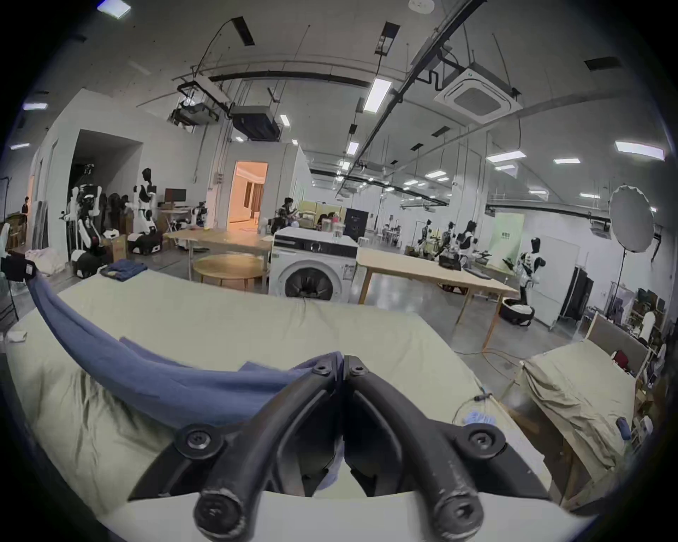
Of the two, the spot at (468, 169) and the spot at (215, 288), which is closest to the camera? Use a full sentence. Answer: In the comparison between the spot at (468, 169) and the spot at (215, 288), the closer to the camera is the spot at (215, 288).
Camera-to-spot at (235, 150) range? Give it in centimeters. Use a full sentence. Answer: In camera coordinates, the spot at (235, 150) has a depth of 516 cm.
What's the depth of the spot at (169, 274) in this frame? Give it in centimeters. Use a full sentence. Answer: Relative to the camera, the spot at (169, 274) sits at a depth of 212 cm.
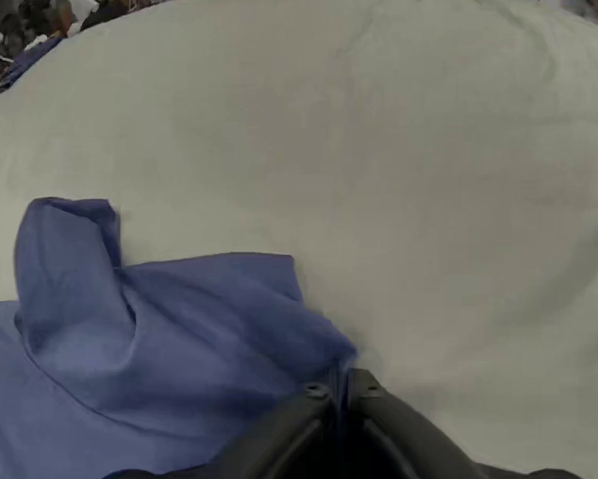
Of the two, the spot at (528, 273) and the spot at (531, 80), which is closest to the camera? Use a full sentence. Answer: In the comparison between the spot at (528, 273) and the spot at (531, 80), the closer to the camera is the spot at (528, 273).
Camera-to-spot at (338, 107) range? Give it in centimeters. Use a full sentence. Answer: In camera coordinates, the spot at (338, 107) has a depth of 19 cm.
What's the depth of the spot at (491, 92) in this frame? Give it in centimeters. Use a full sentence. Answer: Relative to the camera, the spot at (491, 92) sits at a depth of 18 cm.
